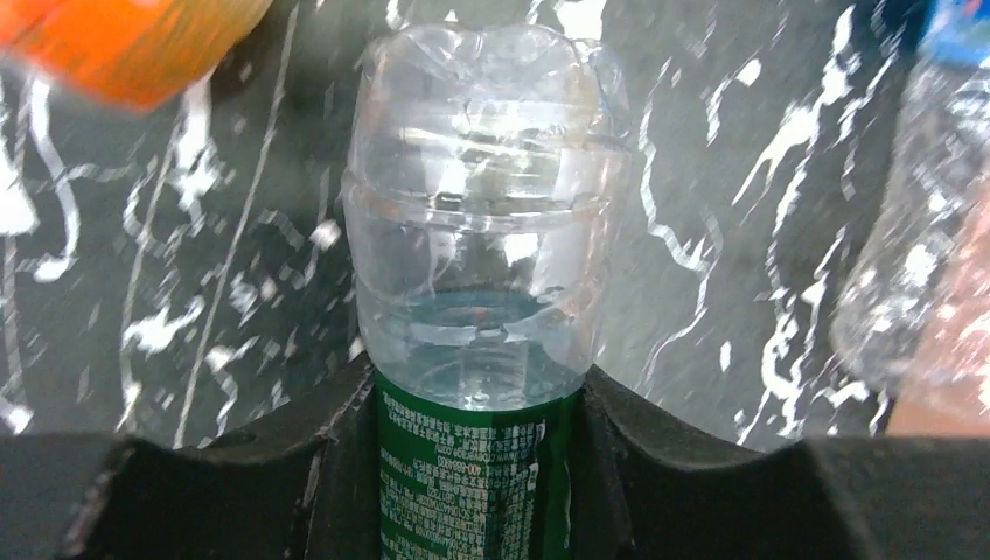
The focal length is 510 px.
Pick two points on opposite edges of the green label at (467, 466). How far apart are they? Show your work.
Real span ~ 3.8 cm
Opposite edges: (381, 466), (567, 466)
Apparent span = 567 - 381 = 186 px
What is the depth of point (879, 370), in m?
0.196
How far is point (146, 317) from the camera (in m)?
0.142
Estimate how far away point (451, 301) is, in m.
0.104
